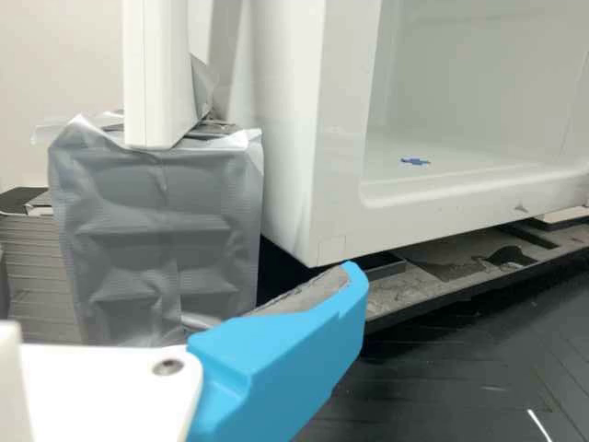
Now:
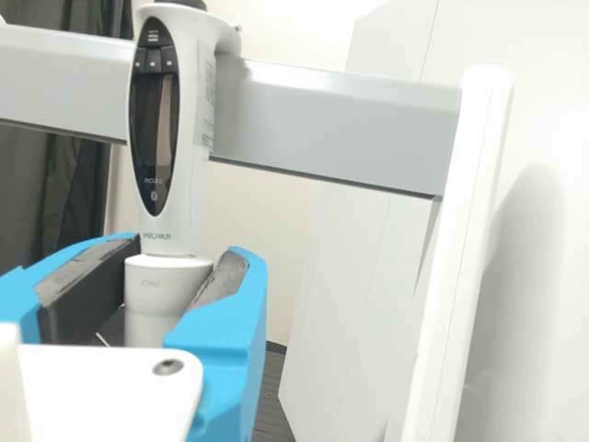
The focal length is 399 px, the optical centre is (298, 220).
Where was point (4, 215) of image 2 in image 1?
out of view
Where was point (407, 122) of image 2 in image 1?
out of view
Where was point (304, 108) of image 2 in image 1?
out of view
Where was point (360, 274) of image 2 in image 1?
out of view
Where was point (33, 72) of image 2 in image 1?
out of view
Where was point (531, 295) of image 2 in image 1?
out of view
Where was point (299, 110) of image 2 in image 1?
out of view
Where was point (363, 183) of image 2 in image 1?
out of view
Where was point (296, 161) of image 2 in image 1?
out of view
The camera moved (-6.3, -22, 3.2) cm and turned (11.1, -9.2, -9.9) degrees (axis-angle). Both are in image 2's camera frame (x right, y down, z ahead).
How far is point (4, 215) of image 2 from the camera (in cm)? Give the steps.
Match in image 1: out of view, so can't triangulate
Estimated depth ≈ 93.7 cm
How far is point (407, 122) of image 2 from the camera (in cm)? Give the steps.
Match in image 1: out of view, so can't triangulate
Estimated depth ≈ 18.2 cm
